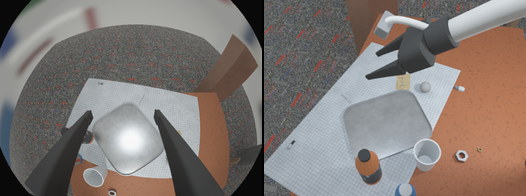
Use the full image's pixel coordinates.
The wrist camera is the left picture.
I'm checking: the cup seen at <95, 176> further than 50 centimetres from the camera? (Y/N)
N
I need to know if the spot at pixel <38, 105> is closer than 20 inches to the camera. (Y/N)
N
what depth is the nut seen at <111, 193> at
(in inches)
7.7 inches
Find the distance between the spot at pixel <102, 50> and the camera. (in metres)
1.803 metres
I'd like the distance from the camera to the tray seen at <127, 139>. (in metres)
0.325 metres
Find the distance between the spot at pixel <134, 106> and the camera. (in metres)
0.395 metres
